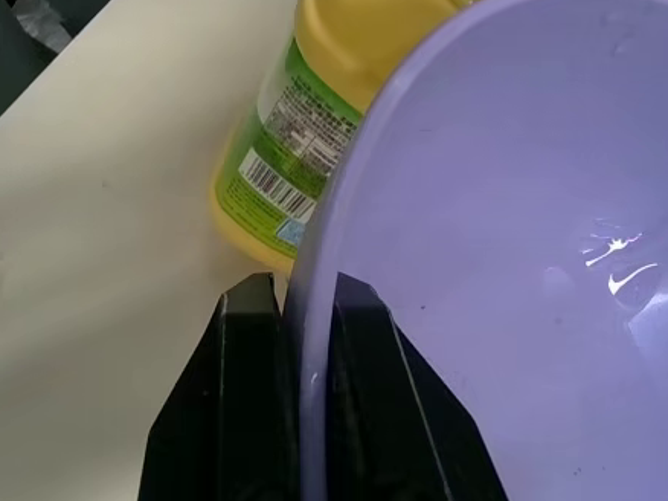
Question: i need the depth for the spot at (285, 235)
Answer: 21 cm

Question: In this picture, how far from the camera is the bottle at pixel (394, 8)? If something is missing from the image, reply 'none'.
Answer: 14 cm

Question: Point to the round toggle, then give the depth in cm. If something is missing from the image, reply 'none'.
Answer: none

